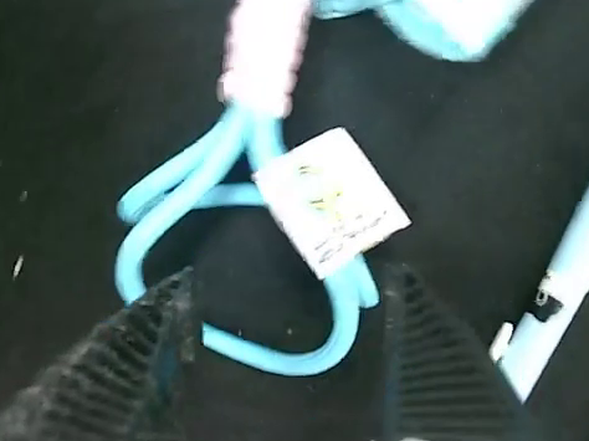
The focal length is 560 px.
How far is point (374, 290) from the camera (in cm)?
15.7
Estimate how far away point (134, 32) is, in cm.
14.8
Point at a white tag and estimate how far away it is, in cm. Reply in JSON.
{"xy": [331, 200], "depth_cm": 14.7}
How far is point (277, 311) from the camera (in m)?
0.17
